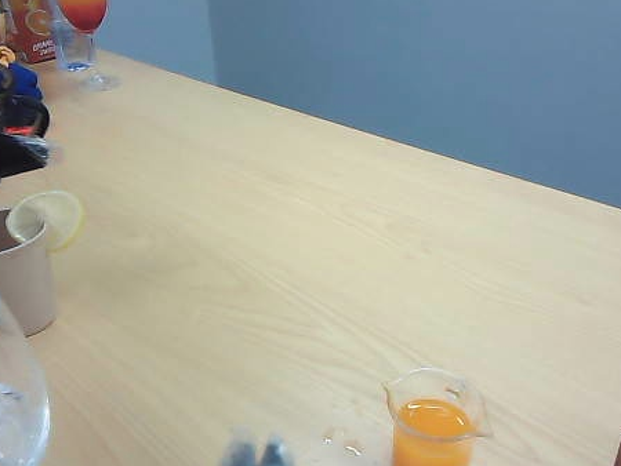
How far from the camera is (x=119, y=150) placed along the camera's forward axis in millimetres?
857

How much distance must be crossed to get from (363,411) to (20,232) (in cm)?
31.0

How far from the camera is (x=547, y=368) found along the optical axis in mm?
496

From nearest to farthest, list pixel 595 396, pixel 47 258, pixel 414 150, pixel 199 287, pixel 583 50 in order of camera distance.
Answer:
pixel 595 396
pixel 47 258
pixel 199 287
pixel 414 150
pixel 583 50

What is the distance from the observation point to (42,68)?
117.9cm

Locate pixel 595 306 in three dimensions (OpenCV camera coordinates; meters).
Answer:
(0.252, 0.065, 0.557)

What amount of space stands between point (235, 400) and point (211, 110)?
0.59 metres

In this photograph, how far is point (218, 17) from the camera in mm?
2373

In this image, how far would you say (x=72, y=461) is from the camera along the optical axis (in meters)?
0.44

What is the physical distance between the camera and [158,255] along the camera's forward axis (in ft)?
2.12

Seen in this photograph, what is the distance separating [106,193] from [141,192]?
0.138 ft

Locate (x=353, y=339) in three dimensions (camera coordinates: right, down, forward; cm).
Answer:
(3.7, 9.0, 53.1)

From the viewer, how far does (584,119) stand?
1508 mm

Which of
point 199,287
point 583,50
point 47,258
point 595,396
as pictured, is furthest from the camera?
point 583,50

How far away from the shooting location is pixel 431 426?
400 millimetres

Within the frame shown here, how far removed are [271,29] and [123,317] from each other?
180.3 centimetres

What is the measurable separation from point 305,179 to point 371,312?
10.27 inches

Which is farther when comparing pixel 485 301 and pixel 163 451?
pixel 485 301

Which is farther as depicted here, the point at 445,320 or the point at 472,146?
the point at 472,146

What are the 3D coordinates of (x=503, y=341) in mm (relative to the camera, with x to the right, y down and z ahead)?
(160, 90, 523)

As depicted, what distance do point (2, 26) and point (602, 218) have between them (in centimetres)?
96.8

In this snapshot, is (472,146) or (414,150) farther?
(472,146)

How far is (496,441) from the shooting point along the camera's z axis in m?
0.44
